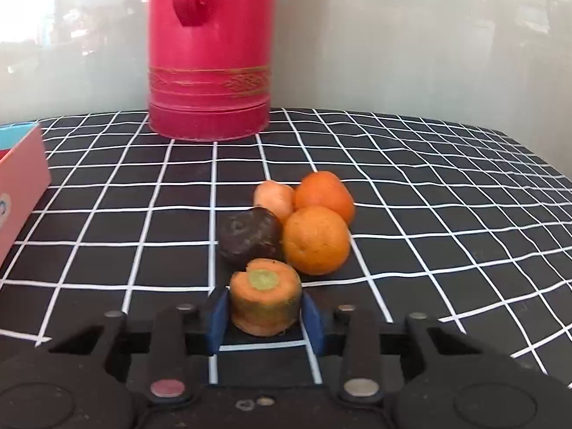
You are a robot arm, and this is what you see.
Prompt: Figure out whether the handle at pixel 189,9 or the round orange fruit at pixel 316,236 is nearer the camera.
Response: the round orange fruit

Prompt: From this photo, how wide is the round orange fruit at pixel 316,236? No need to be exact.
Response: about 36 millimetres

